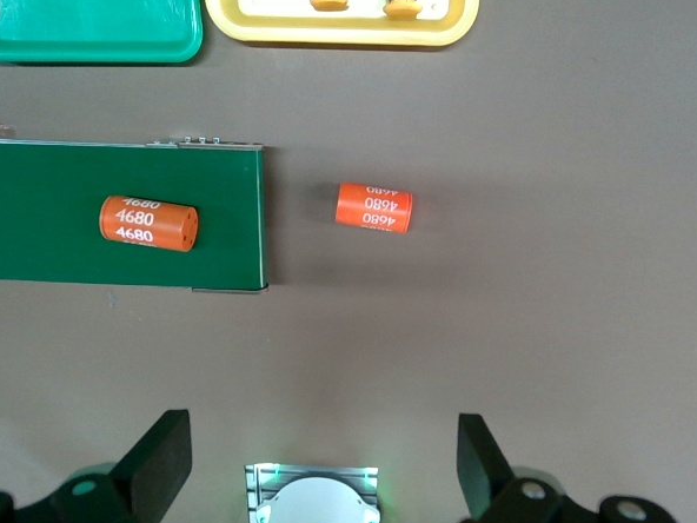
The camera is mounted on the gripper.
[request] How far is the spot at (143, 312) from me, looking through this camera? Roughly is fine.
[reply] The distance from the camera to the spot at (143, 312) is 59 cm.
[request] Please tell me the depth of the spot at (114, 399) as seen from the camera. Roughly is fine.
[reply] Measured from the camera, the spot at (114, 399) is 65 cm away.
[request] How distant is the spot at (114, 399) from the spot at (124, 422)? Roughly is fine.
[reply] In the real scene, the spot at (124, 422) and the spot at (114, 399) are separated by 4 cm, point to point.
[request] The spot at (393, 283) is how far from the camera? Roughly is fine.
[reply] The spot at (393, 283) has a depth from the camera of 57 cm.
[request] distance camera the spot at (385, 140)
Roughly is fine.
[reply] The spot at (385, 140) has a depth from the camera of 51 cm.
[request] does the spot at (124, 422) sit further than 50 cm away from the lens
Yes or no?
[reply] Yes
